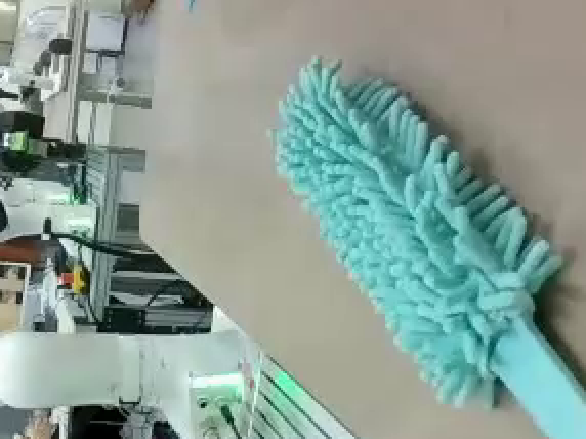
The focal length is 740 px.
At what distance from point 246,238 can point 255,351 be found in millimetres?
352

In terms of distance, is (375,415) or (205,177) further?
(205,177)

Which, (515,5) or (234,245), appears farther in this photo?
(234,245)

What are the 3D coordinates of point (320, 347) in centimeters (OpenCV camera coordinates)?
(2.4, 10.4, 59.7)

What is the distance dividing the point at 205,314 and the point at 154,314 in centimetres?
18.9

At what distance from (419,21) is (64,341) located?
722 millimetres

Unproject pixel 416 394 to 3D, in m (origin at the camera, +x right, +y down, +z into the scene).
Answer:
(0.083, 0.112, 0.468)

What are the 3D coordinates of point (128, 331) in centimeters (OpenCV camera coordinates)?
(-60.3, 40.6, 263.6)

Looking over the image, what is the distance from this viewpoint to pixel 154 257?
2.620 meters

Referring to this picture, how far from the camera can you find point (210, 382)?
106.1 centimetres

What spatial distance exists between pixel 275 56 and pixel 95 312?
77.91 inches

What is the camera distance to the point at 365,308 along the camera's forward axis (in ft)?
1.764

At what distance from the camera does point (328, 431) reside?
0.854 meters

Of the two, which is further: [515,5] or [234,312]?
[234,312]

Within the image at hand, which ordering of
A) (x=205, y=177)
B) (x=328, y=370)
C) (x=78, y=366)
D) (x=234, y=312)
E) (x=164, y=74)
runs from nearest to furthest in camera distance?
(x=328, y=370)
(x=234, y=312)
(x=205, y=177)
(x=78, y=366)
(x=164, y=74)

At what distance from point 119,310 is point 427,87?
230.0cm

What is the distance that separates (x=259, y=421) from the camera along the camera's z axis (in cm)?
104.0

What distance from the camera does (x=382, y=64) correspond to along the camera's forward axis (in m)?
0.544

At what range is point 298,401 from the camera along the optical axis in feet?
3.094

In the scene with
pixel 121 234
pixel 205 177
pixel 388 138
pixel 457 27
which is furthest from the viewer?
pixel 121 234

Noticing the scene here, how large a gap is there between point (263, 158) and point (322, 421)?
337 millimetres

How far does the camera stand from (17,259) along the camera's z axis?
124.79 inches

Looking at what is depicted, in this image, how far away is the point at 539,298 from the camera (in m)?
0.374
